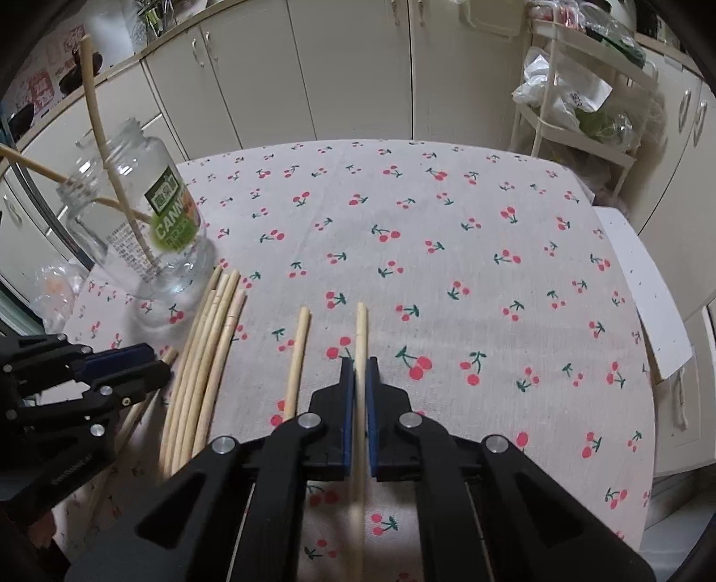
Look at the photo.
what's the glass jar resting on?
The glass jar is resting on the table with the cherry-print cloth.

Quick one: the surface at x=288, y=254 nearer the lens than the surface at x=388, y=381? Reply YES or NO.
NO

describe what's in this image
A black gripper holds a thin wooden stick over a cherry-print tablecloth, with more sticks lying on the cloth, a glass jar with sticks in it, another black gripper at left and white cabinets behind.

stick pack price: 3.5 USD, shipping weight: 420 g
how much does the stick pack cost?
The stick pack costs 3.5 USD.

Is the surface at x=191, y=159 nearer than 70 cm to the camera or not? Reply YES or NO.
NO

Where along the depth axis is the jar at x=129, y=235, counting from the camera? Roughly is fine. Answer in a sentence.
It's roughly 11 cm from the lens.

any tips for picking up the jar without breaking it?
Grip it gently around the body with even pressure and keep it upright, since it's glass and could slip or crack.

